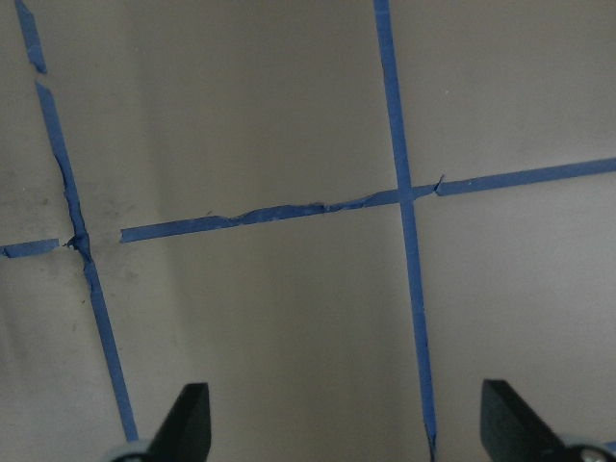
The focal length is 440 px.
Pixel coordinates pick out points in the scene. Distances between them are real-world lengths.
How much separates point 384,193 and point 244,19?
153 mm

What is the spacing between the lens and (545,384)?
0.356m

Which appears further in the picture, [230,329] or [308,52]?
[230,329]

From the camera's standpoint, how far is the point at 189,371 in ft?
1.135

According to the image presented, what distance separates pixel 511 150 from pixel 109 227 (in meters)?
0.296

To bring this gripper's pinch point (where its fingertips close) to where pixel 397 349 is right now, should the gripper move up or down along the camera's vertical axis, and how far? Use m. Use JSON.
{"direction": "down", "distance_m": 0.035}

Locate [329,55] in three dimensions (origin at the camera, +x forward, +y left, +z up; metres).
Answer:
(0.305, -0.011, 0.118)

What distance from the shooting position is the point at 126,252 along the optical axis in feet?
1.073

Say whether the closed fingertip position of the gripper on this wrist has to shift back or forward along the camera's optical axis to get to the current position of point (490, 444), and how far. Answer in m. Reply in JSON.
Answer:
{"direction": "back", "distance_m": 0.021}

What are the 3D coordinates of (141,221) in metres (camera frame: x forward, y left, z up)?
(0.323, 0.125, 0.004)

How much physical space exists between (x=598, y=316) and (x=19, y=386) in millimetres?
455

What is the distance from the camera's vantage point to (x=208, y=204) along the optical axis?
322 millimetres

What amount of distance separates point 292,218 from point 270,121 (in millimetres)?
71

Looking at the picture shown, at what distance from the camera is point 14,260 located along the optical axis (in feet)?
1.068

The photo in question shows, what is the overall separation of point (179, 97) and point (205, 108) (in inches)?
0.75

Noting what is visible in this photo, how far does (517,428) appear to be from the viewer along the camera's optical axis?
12.0cm

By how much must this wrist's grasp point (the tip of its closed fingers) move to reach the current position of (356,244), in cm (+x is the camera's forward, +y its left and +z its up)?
(17.1, -2.1, 4.7)

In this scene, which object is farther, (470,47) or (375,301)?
(375,301)

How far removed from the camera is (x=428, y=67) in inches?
12.11

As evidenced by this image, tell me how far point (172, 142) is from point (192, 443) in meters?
0.233

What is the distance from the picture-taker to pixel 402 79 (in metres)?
0.309

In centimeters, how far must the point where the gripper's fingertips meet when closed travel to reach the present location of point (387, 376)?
20.6

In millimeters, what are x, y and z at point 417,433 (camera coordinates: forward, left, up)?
(362, -84, -167)

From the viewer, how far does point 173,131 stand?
0.312 metres

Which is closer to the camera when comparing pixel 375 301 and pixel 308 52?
pixel 308 52
